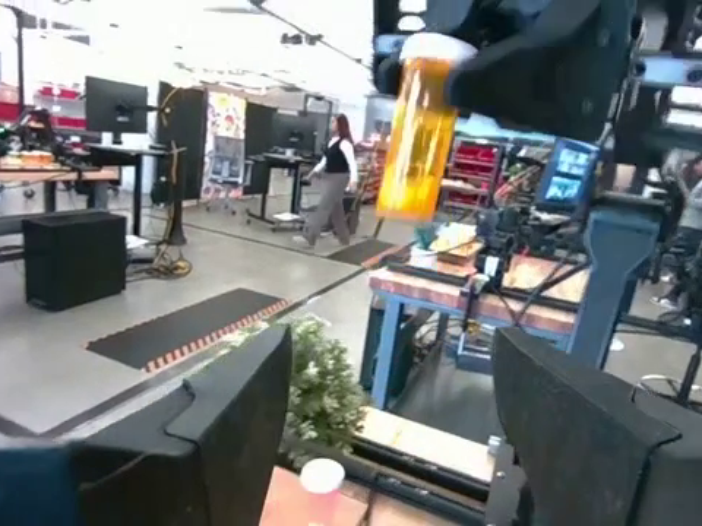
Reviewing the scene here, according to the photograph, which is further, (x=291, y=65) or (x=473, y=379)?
(x=291, y=65)

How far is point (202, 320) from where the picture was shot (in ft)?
10.186

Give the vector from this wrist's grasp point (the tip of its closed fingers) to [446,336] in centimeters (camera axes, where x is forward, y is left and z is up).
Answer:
(251.4, -52.1, -39.0)

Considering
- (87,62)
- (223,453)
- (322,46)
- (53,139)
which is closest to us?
(223,453)

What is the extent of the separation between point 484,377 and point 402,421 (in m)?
1.892

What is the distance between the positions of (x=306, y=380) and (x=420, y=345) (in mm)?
2055

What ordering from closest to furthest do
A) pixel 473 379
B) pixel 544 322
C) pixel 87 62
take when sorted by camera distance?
1. pixel 544 322
2. pixel 473 379
3. pixel 87 62

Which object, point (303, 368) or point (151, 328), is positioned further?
point (151, 328)

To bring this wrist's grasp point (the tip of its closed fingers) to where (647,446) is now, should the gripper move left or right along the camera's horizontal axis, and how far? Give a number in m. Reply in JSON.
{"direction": "right", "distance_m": 0.027}

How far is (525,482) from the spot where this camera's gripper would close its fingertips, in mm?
554

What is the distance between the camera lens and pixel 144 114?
3.696 metres

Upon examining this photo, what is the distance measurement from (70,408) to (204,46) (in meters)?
4.126

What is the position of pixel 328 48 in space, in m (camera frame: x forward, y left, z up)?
(5.231, 0.248, 2.363)

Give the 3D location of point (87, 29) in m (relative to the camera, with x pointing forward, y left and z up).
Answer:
(4.278, 2.377, 2.102)

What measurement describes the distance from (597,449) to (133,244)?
413.8cm

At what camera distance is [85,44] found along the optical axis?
422.9cm

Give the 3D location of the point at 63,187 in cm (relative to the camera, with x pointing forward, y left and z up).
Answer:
(336.5, 203.4, 53.3)

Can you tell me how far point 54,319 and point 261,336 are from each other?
10.665 ft

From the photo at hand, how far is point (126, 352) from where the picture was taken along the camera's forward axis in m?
2.577

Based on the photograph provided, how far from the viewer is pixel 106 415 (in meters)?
2.038

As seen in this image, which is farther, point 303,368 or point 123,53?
point 123,53

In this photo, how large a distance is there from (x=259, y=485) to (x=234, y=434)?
20 millimetres

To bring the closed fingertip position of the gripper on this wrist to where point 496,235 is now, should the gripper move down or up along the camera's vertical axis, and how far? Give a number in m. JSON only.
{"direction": "up", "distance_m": 0.109}

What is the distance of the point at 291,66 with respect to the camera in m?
5.227

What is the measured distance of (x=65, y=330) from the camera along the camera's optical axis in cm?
269.9

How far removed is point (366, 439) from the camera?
0.674m

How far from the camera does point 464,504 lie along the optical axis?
1.904 ft
